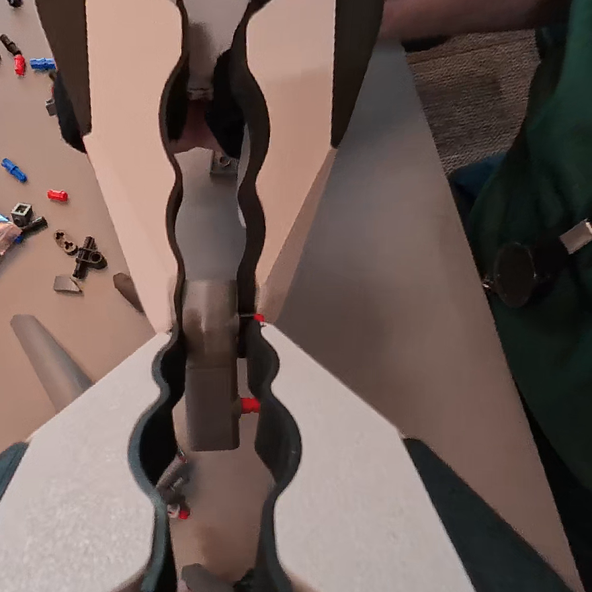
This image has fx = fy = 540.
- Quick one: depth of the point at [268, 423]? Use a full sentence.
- The point at [268, 423] is at a depth of 10.0 cm.
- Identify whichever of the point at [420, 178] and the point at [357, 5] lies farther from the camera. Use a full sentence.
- Seen from the camera, of the point at [420, 178] and the point at [357, 5] the further one is the point at [420, 178].
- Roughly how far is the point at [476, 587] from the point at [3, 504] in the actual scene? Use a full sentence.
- A straight line from the point at [476, 587] to the point at [3, 504] would be 6.7 cm long.
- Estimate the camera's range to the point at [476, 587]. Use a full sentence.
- Judging by eye, the point at [476, 587] is 6.8 cm from the camera.
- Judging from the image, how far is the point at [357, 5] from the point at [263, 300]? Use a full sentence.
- Measured point to point, the point at [357, 5] and the point at [263, 300] are 8.3 cm apart.
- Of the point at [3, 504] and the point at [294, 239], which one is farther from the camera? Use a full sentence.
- Between the point at [294, 239] and the point at [3, 504], the object deeper in the scene is the point at [294, 239].
